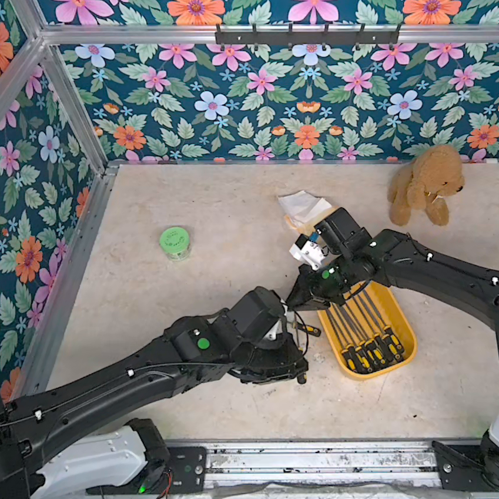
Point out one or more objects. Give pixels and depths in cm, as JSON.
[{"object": "file tool seven", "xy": [349, 350], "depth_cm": 87.7}, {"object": "file tool six", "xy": [358, 351], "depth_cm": 87.8}, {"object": "file tool three", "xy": [372, 339], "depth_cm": 89.7}, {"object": "file tool five", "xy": [364, 348], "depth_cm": 88.0}, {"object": "file tool eight", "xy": [315, 332], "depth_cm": 90.0}, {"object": "file tool one", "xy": [393, 341], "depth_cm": 88.5}]
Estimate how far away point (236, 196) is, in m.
1.164
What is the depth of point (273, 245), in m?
1.065
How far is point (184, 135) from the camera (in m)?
1.196
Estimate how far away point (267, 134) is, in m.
1.197
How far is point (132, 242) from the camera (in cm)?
106.2
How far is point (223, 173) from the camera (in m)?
1.228
